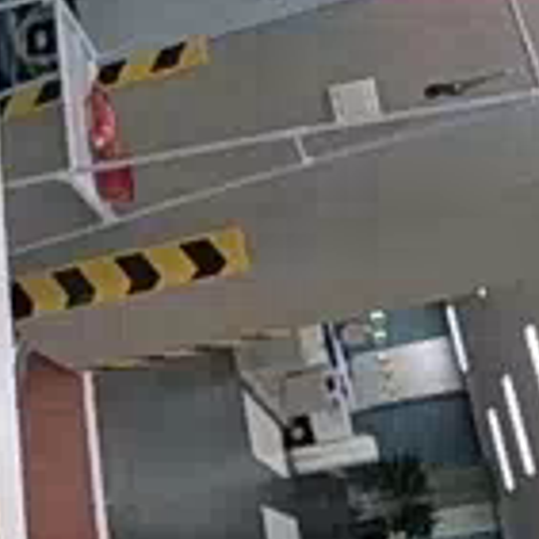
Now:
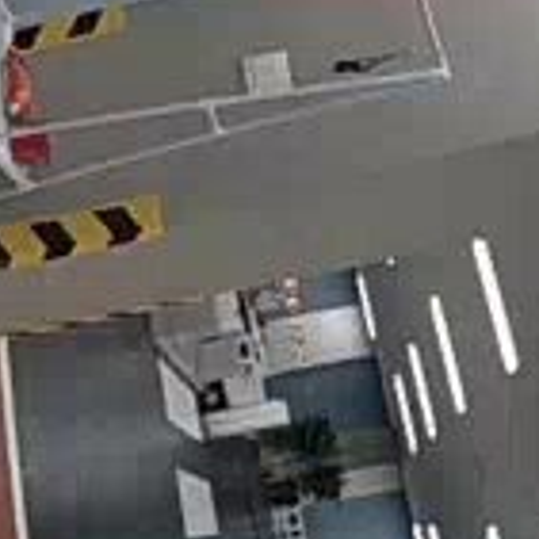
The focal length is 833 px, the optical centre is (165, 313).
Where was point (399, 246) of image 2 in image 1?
[495, 277]
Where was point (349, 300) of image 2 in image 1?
[439, 332]
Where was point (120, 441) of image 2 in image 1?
[206, 478]
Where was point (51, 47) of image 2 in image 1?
[135, 82]
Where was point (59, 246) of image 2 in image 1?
[143, 280]
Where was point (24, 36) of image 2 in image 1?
[109, 71]
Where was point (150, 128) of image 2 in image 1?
[235, 159]
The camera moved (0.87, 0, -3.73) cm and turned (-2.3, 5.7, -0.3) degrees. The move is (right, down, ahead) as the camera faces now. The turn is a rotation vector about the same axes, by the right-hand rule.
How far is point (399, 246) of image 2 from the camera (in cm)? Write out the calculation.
In image 1: (495, 277)
Lens distortion: small
Without the rotation = (495, 277) rotated by (2.3, -5.7, 0.3) degrees = (403, 247)
Shift in x = 403 - 399 = 4 px, too small to triangulate
Estimated depth ≈ 277.9 cm
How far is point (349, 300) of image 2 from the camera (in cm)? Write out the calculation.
In image 1: (439, 332)
Lens distortion: small
Without the rotation = (439, 332) rotated by (2.3, -5.7, 0.3) degrees = (350, 300)
Shift in x = 350 - 349 = 1 px, too small to triangulate
Estimated depth ≈ 1169.6 cm
